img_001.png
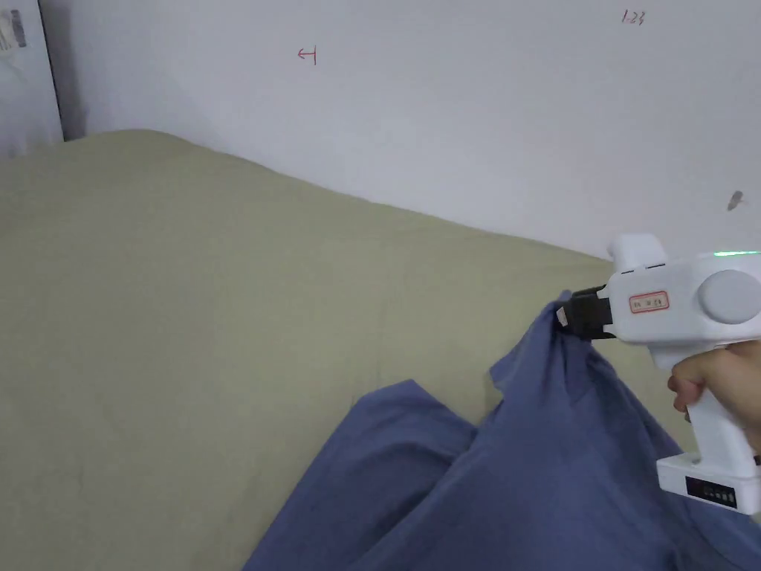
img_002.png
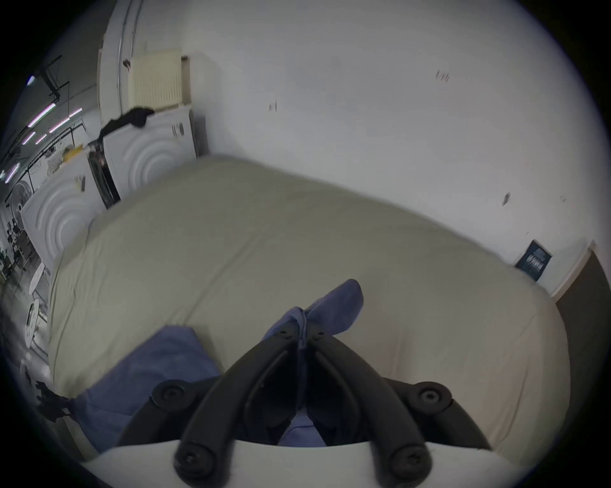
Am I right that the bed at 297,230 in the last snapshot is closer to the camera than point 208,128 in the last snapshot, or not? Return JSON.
{"result": true}

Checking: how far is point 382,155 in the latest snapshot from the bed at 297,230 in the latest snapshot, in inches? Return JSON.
{"result_in": 16.5}

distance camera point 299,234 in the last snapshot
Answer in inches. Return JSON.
{"result_in": 16.2}

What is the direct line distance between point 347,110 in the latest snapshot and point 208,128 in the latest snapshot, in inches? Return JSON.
{"result_in": 38.3}

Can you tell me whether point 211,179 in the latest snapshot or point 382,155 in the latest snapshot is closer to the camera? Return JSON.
{"result": "point 382,155 in the latest snapshot"}

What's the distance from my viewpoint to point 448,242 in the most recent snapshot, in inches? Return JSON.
{"result_in": 16.3}

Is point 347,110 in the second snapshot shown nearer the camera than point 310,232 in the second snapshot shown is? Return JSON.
{"result": false}

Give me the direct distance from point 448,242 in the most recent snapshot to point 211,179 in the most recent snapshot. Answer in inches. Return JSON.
{"result_in": 34.2}

